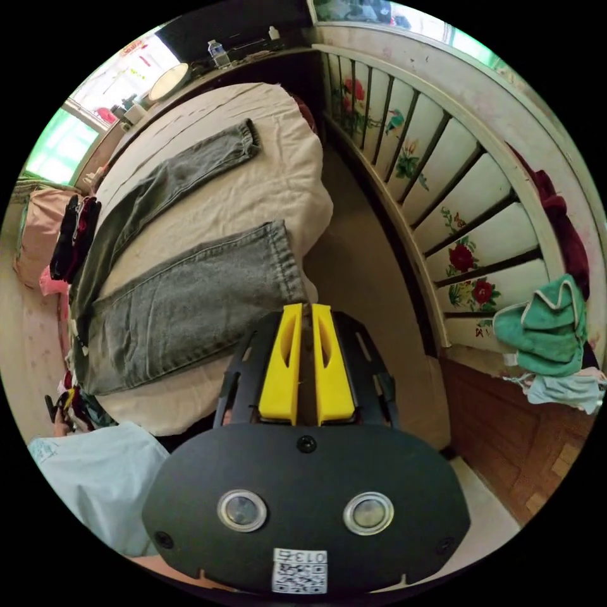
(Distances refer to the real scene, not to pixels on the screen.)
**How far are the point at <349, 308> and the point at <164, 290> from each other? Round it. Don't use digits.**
eighty-three centimetres

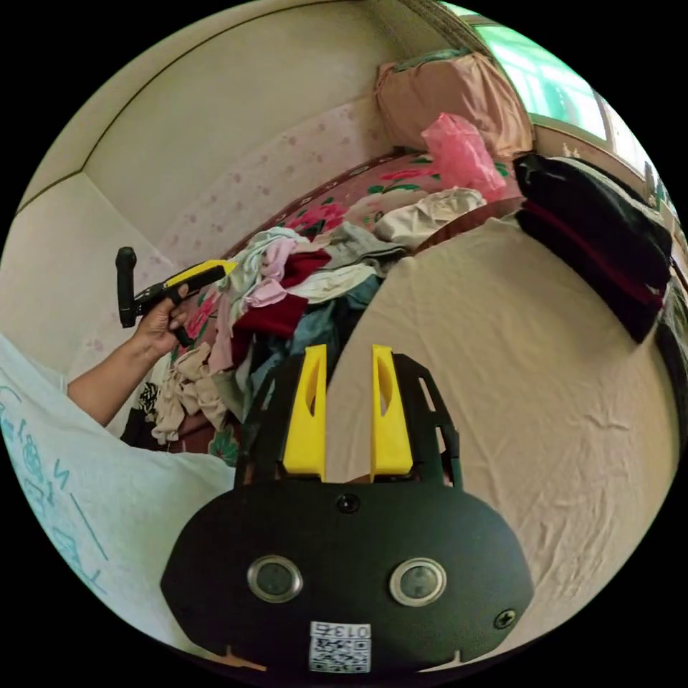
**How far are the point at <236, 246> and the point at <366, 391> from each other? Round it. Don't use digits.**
one hundred eighty-two centimetres

